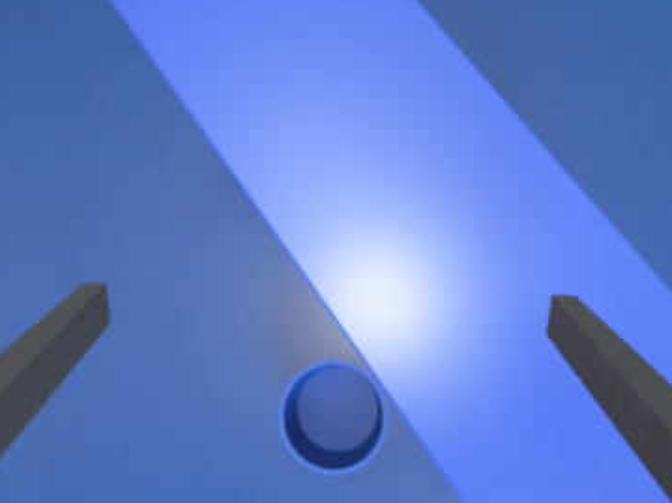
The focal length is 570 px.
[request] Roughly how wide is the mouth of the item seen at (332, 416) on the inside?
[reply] ~5 cm
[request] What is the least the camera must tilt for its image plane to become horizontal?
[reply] ~9 deg
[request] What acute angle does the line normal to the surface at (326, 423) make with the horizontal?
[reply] ~90 deg
